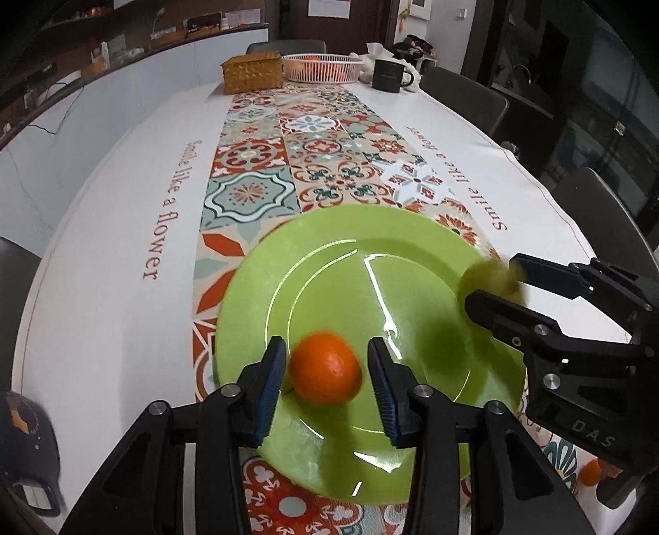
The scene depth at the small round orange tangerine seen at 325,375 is 11.4 cm.
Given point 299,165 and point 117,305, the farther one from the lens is point 299,165.
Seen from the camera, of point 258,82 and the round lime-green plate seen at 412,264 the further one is point 258,82.
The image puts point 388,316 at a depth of 17.4 cm.
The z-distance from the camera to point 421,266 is 19.7 cm.
